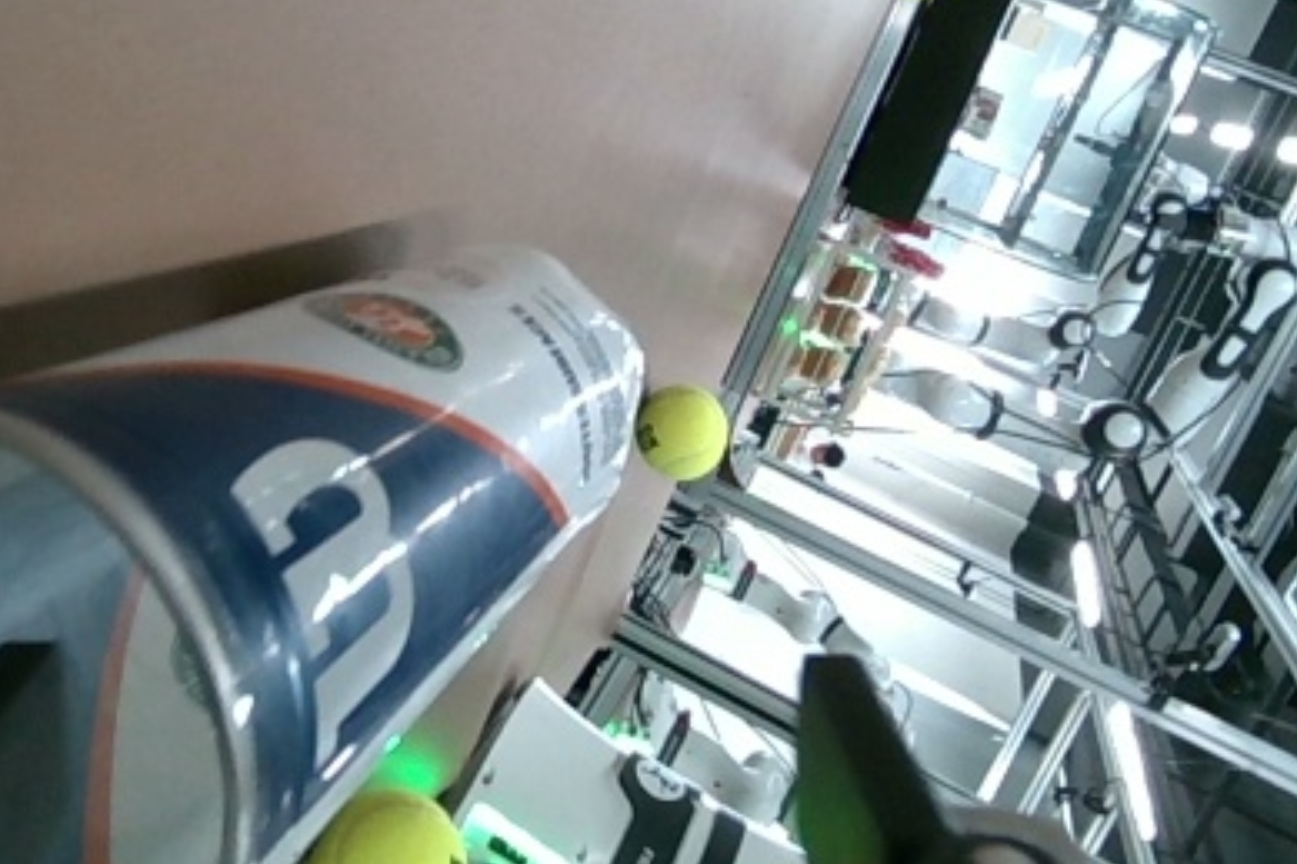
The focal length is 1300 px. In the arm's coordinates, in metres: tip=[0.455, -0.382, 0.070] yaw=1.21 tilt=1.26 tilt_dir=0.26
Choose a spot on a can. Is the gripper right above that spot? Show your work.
Can: at (338, 512)
Where the gripper would land: (362, 690)
Error right in the picture ≈ 0.016 m
Error up in the picture ≈ 0.010 m
Picture right, in the arm's axes = (cos(yaw), sin(yaw)) = (cos(1.21), sin(1.21)) = (0.353, 0.936)
Picture up, in the arm's axes = (-sin(yaw), cos(yaw)) = (-0.936, 0.353)
Move = error right * picture right + error up * picture up = 0.016 * (0.353, 0.936) + 0.010 * (-0.936, 0.353) = (-0.004, 0.019) m
Target = tip + move = (0.455, -0.382) + (-0.004, 0.019) = (0.451, -0.363) m
Distance to move = sqrt((-0.004)^2 + 0.019^2) = 0.019 m
Lined up (within 0.02 m)? 0.019 < 0.02, so yes
